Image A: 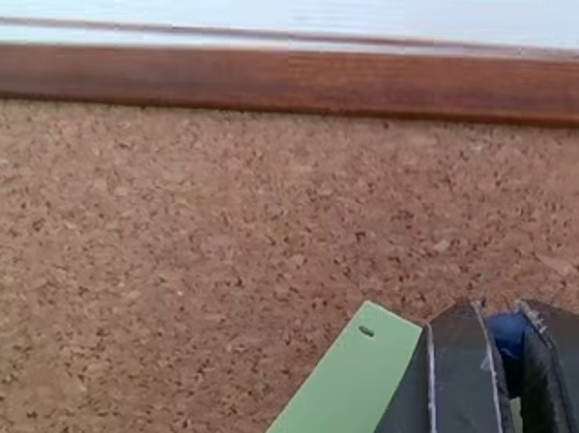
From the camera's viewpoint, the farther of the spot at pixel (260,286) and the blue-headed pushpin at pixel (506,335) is the spot at pixel (260,286).
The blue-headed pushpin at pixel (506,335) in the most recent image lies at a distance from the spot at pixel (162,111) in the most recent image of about 10 cm.
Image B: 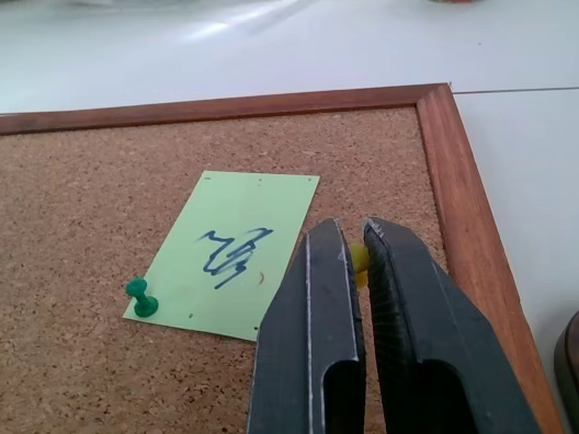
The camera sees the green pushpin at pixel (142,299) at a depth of 14 cm.
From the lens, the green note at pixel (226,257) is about 16 cm away.
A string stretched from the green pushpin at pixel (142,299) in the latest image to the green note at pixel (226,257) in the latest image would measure 3 cm.
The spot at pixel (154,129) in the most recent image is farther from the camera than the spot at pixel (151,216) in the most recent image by 5 cm.
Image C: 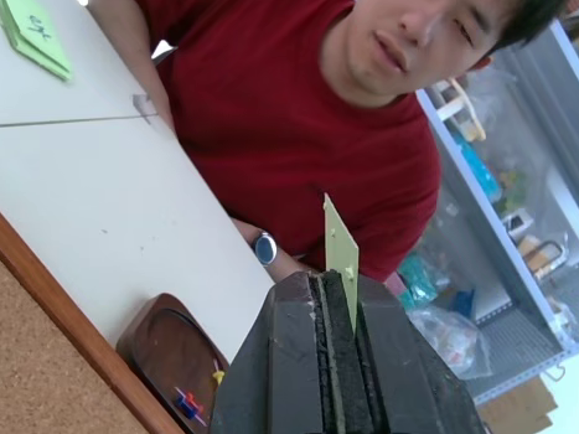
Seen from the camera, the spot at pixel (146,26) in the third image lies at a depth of 74 cm.
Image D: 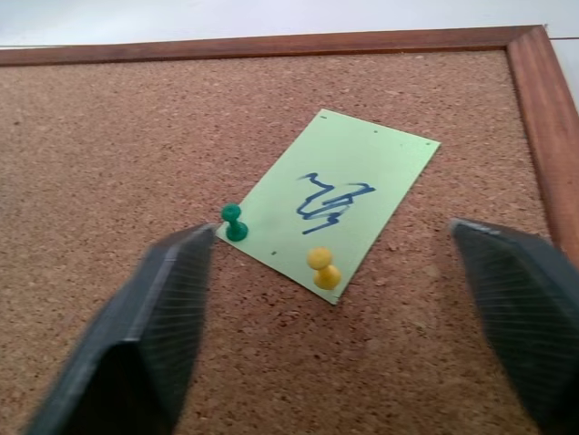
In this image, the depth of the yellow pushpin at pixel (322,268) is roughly 10 cm.
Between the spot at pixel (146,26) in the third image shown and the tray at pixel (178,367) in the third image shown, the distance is 59 cm.
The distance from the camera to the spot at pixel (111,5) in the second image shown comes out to 45 cm.
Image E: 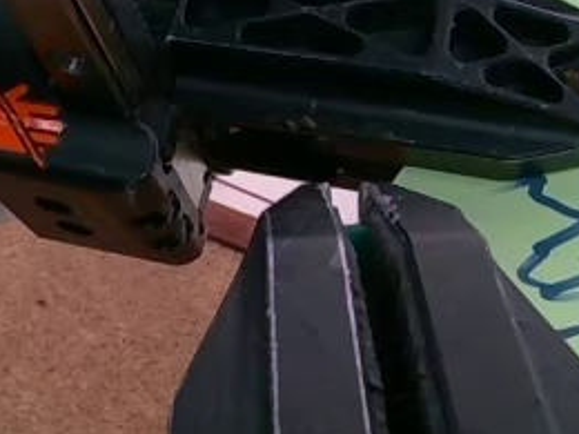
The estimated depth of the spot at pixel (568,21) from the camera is 14 cm.
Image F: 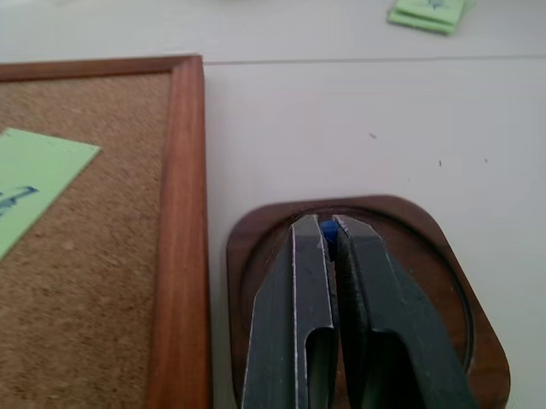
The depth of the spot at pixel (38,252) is 13 cm.
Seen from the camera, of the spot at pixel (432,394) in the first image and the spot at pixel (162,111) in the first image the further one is the spot at pixel (162,111) in the first image.
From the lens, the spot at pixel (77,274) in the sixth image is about 12 cm away.
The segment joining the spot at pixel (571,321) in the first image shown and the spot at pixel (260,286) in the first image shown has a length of 6 cm.
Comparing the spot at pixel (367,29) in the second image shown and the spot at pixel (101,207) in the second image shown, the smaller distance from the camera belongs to the spot at pixel (101,207) in the second image shown.
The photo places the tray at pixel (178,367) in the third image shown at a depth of 31 cm.
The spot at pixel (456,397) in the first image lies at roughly 7 cm from the camera.
